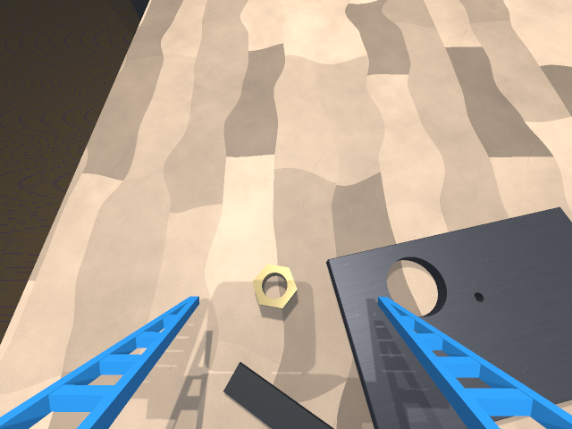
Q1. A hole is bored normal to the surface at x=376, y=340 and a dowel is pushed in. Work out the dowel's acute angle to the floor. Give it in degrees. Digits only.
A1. 90

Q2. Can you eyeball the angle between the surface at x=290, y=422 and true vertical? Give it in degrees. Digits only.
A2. 90

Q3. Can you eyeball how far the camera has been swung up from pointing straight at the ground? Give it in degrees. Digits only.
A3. 24

